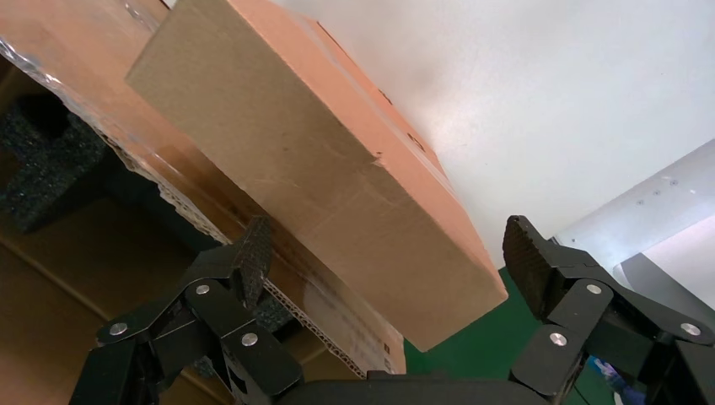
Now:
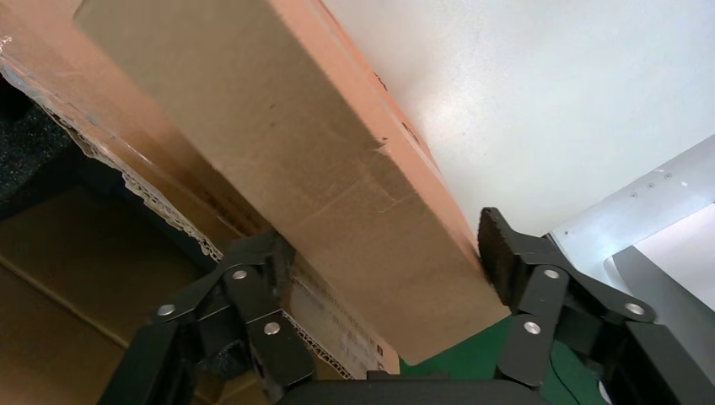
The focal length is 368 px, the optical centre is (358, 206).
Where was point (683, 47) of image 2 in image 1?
[673, 61]
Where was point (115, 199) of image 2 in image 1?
[138, 209]
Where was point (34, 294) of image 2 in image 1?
[66, 298]
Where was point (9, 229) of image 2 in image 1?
[44, 237]
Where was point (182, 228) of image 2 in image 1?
[208, 232]
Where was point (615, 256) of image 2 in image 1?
[623, 264]
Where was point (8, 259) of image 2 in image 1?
[43, 265]
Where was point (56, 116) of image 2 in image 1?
[105, 136]
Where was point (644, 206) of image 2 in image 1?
[651, 213]
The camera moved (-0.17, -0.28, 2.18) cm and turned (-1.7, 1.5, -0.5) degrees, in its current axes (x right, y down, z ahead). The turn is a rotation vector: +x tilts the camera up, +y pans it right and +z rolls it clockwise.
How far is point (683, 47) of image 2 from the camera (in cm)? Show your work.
In image 1: (673, 61)
Lens distortion: small
With the camera's turn undone = (673, 61) rotated by (1.7, -1.5, 0.5) degrees = (662, 54)
Shift in x = 662 − 683 = -21 px
Pixels from centre = 662 − 358 = 304 px
Depth = (focal length × move right − pixels from centre × move ahead) / shift = (368 × (-0.17) − 304 × 2.18) / (-21) = (-62.56 − 662.72) / (-21) = -725.28 / (-21) = 34.5 cm
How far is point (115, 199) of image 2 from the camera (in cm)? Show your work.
In image 1: (138, 209)
Lens distortion: small
With the camera's turn undone = (138, 209) rotated by (1.7, -1.5, 0.5) degrees = (125, 196)
Shift in x = 125 − 115 = 10 px
Pixels from centre = 125 − 358 = -233 px
Depth = (focal length × move right − pixels from centre × move ahead) / shift = (368 × (-0.17) − (-233) × 2.18) / 10 = (-62.56 − (-507.94)) / 10 = 445.38 / 10 = 44.5 cm
